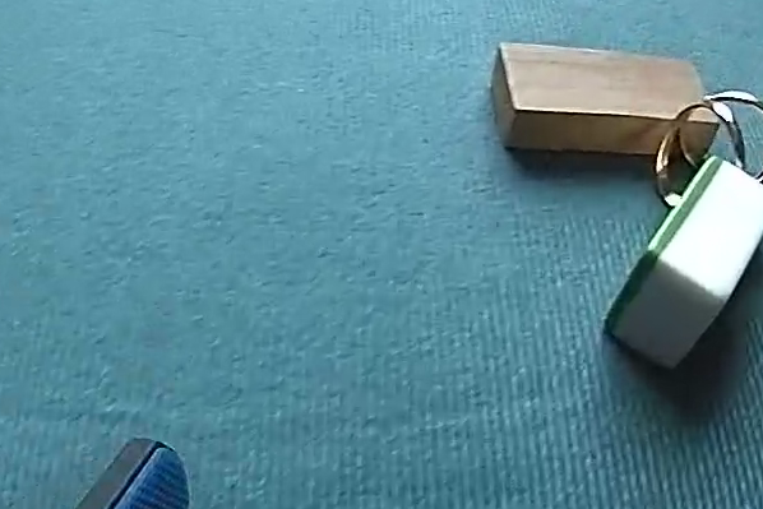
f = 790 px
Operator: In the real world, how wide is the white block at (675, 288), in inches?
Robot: In reality, the white block at (675, 288) is 0.8in wide.
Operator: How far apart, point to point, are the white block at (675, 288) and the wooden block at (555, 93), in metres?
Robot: A straight line from the white block at (675, 288) to the wooden block at (555, 93) would be 0.068m long.
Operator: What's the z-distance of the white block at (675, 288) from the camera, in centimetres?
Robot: From the lens, the white block at (675, 288) is about 15.2cm away.
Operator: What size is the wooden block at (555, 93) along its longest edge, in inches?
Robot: The longest visible dimension of the wooden block at (555, 93) is 2.0in.
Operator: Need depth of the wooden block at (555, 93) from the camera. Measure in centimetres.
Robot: The wooden block at (555, 93) has a depth from the camera of 19.8cm.
